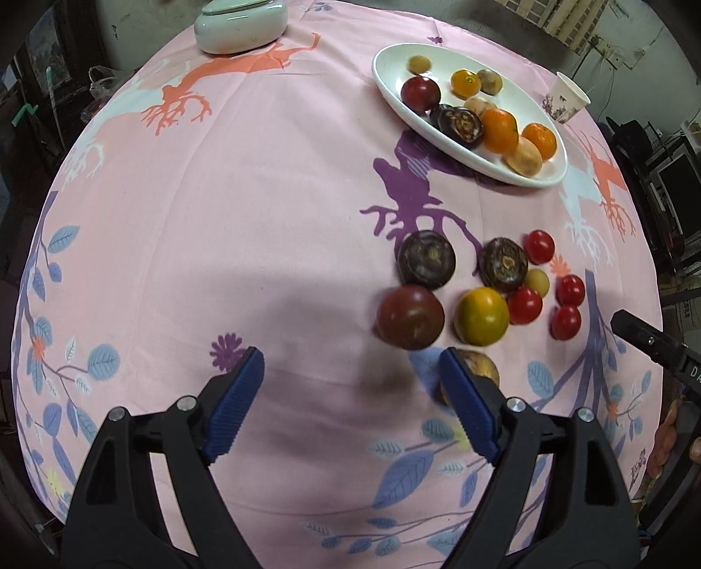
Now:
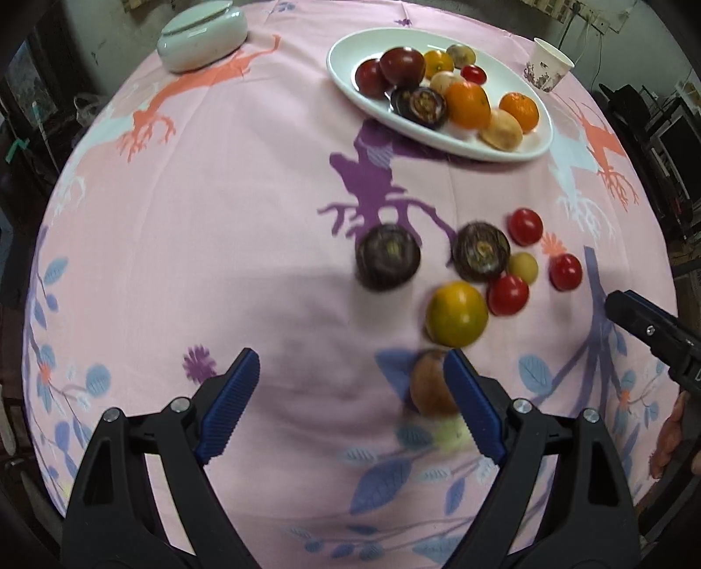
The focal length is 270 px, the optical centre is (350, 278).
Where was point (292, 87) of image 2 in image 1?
[334, 88]
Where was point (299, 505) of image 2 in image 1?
[323, 499]
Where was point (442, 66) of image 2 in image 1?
[472, 88]
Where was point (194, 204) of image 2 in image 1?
[232, 187]
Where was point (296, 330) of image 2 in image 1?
[336, 323]
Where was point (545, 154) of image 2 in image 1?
[558, 183]
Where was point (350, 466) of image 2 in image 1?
[377, 458]
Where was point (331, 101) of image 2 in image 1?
[372, 107]
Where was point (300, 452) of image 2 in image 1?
[331, 445]
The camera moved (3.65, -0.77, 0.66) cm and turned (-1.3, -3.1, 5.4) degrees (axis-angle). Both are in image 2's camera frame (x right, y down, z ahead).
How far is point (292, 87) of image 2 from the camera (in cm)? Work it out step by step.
Same point in image 1: (334, 88)
Lens distortion: too large to triangulate
Depth ≈ 22.4 cm
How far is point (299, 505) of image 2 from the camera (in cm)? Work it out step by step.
Same point in image 1: (323, 499)
Lens distortion: too large to triangulate
Depth ≈ 12.8 cm
